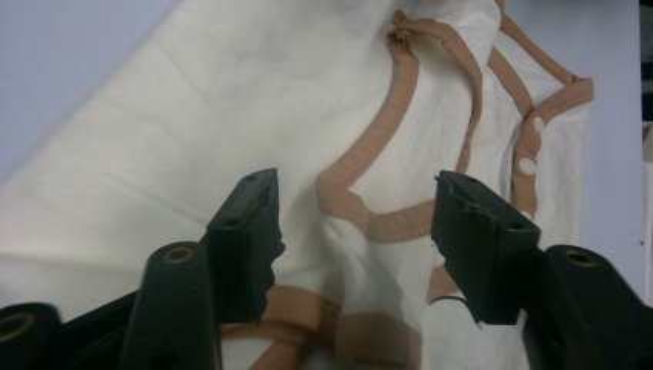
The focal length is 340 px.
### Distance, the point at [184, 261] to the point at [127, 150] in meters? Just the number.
0.101

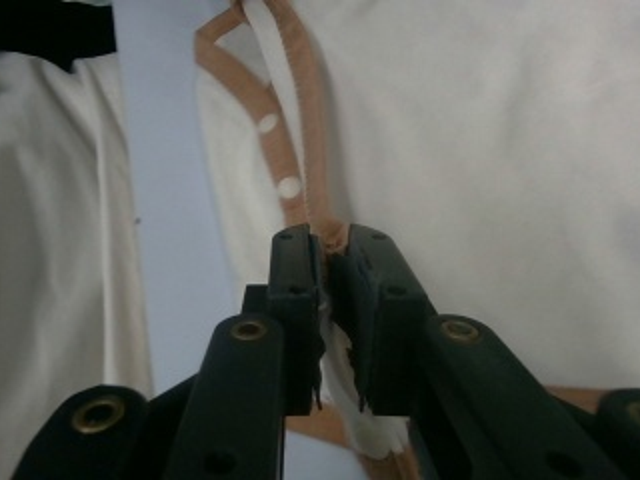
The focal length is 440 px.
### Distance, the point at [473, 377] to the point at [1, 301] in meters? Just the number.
0.177

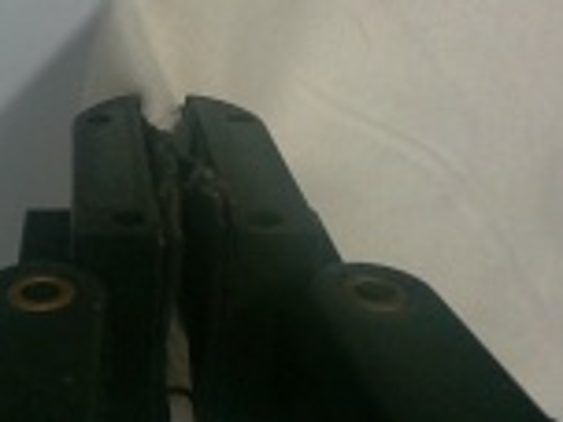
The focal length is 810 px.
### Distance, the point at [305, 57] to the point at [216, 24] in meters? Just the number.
0.027

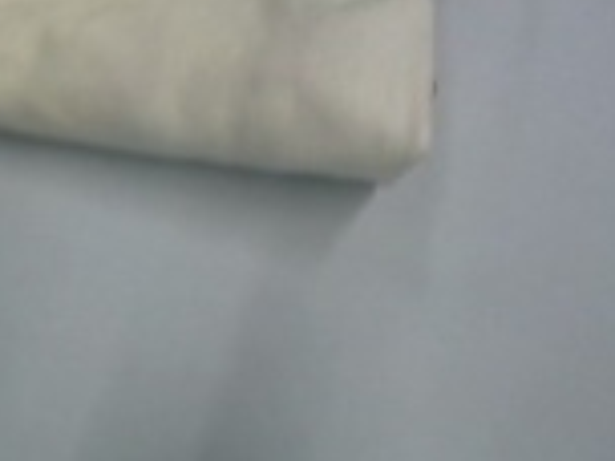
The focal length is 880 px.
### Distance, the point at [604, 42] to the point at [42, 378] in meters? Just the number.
0.162

